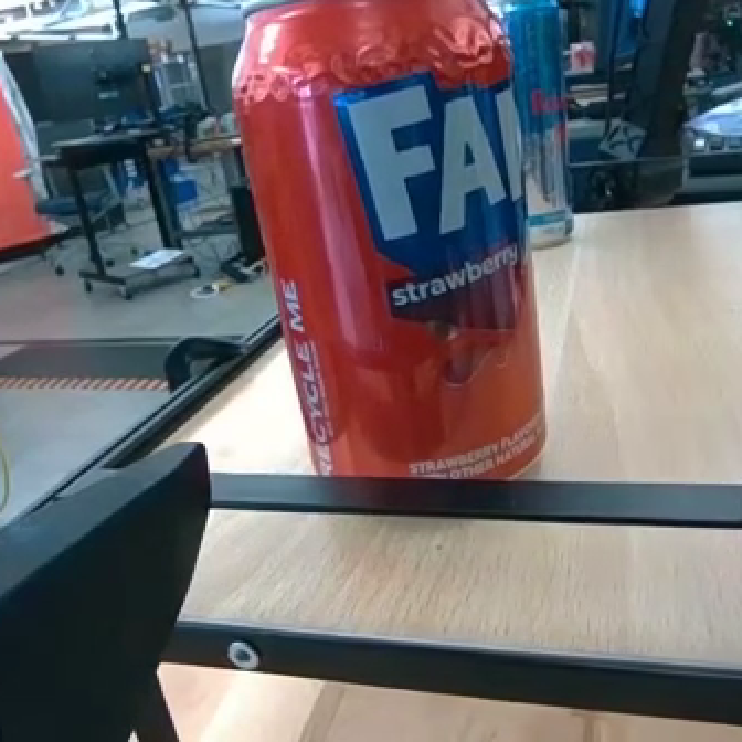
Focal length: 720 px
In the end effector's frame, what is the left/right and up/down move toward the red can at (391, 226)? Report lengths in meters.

0.016 meters to the left, then 0.024 meters up

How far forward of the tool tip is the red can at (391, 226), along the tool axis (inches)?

approx. 3.1 inches

